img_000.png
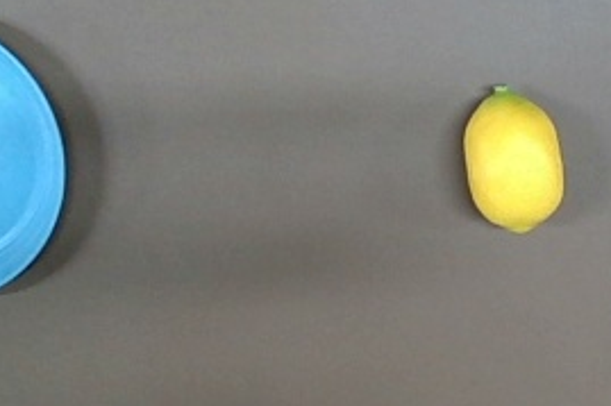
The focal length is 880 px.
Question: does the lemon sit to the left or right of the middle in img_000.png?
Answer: Right.

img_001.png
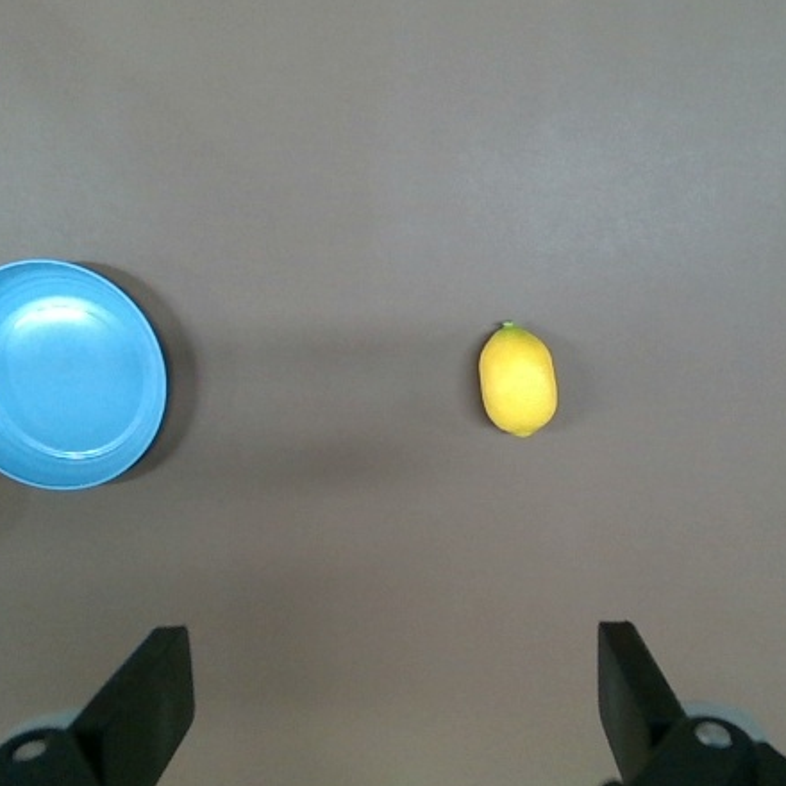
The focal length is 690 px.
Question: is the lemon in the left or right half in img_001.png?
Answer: Right.

